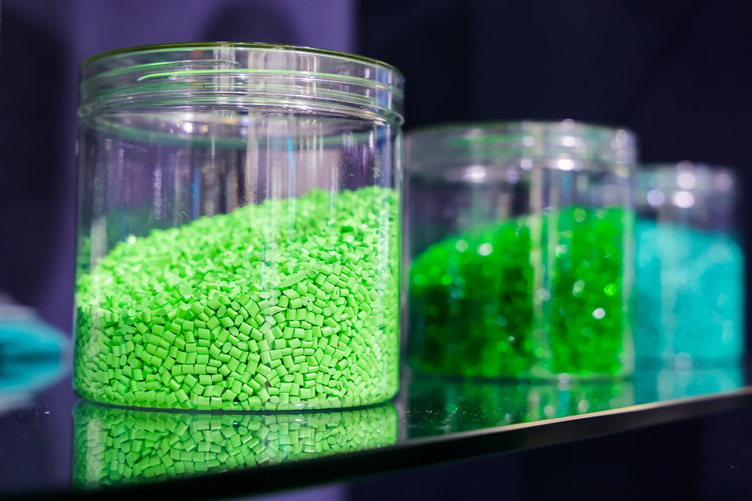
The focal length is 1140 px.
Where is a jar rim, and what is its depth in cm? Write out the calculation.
Position in the image: (235, 44)
Edge pixels: (84, 60), (404, 76)
Apparent size = sqrt((404 - 84)^2 + (76 - 60)^2) = 320 px
True size: about 8.7 cm
Depth = focal length * true size / apparent size = 1140 * 8.7 / 320 = 31.0 cm
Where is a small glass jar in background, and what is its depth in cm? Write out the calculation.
Position in the image: (519, 249)
Edge pixels: (515, 122), (522, 375)
Apparent size = sqrt((522 - 515)^2 + (375 - 122)^2) = 253 px
True size: about 8.7 cm
Depth = focal length * true size / apparent size = 1140 * 8.7 / 253 = 39.2 cm
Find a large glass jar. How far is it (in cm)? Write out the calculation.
Position in the image: (239, 229)
Edge pixels: (233, 409), (239, 46)
Apparent size = sqrt((239 - 233)^2 + (409 - 46)^2) = 363 px
True size: about 9.8 cm
Depth = focal length * true size / apparent size = 1140 * 9.8 / 363 = 30.8 cm
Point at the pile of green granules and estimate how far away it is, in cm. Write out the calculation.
Position in the image: (248, 308)
Edge pixels: (76, 344), (397, 278)
Apparent size = sqrt((397 - 76)^2 + (344 - 278)^2) = 328 px
True size: about 8.7 cm
Depth = focal length * true size / apparent size = 1140 * 8.7 / 328 = 30.2 cm
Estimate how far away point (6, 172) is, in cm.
41.1
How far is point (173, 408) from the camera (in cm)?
30.2
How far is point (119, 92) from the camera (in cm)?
31.5
